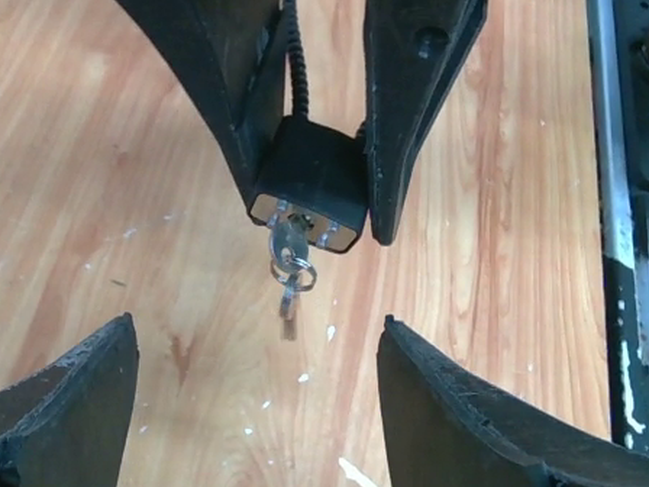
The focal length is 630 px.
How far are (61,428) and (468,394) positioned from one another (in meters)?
0.06

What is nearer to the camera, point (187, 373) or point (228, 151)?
point (228, 151)

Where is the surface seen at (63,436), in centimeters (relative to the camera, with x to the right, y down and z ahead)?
(-3.8, 2.8, 8.6)

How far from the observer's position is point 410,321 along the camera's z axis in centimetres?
31.0

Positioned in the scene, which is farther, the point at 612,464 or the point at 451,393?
the point at 451,393

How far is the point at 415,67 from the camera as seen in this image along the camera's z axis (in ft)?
0.48

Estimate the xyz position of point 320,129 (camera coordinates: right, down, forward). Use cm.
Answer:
(-0.2, -3.4, 19.2)

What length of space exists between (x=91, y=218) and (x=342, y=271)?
12.8 cm

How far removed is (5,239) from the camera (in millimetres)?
288

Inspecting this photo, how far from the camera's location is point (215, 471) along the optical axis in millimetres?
259

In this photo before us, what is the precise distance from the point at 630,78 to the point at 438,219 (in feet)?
0.56

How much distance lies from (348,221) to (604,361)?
201 millimetres

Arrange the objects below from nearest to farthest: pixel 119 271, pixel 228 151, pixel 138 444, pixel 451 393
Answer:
pixel 451 393 → pixel 228 151 → pixel 138 444 → pixel 119 271

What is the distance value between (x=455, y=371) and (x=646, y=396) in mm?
247

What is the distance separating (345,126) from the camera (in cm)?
36.0

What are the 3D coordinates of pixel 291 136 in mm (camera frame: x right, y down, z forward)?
(-10, -32, 188)

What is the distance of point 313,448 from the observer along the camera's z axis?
27.2 cm

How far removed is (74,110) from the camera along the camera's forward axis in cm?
33.1

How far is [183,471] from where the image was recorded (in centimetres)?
25.6

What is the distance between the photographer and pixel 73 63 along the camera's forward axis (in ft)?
1.13

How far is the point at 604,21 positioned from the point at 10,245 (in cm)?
40.2

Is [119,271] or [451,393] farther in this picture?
[119,271]

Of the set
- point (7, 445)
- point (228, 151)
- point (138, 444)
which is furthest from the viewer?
point (138, 444)
